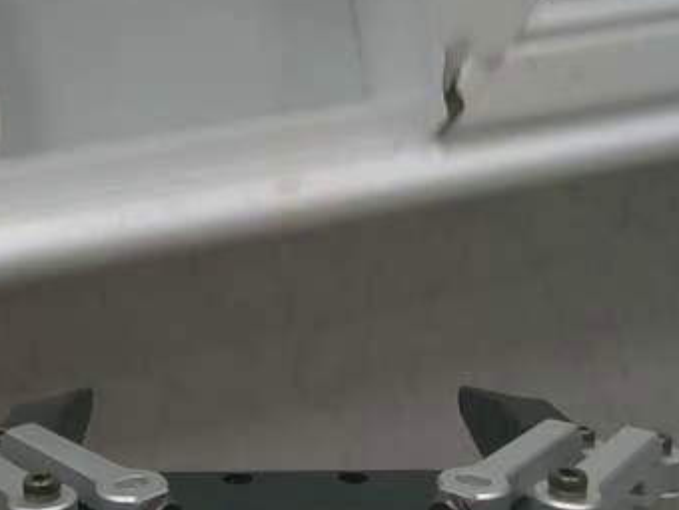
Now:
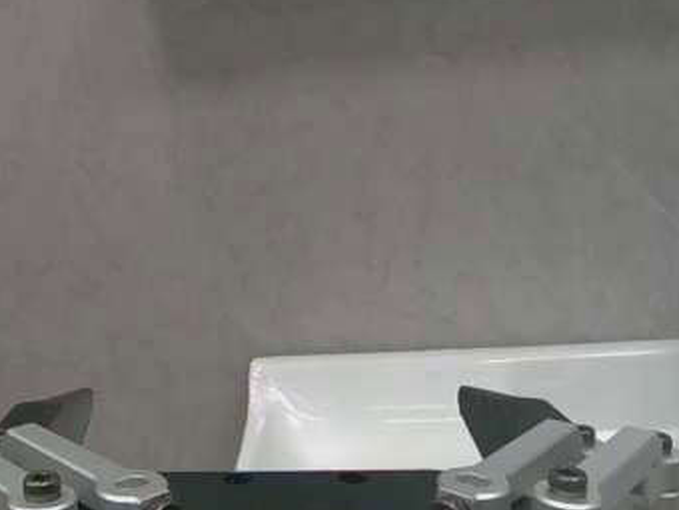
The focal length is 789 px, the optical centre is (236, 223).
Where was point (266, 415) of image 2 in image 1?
out of view
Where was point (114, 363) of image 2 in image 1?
out of view
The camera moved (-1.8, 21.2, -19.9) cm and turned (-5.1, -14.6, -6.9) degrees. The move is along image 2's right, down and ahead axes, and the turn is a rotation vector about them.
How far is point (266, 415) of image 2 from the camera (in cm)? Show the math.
Same point in image 1: out of view, so can't triangulate
Estimated depth ≈ 63.9 cm
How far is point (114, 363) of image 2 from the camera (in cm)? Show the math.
Same point in image 1: out of view, so can't triangulate
Estimated depth ≈ 71.7 cm
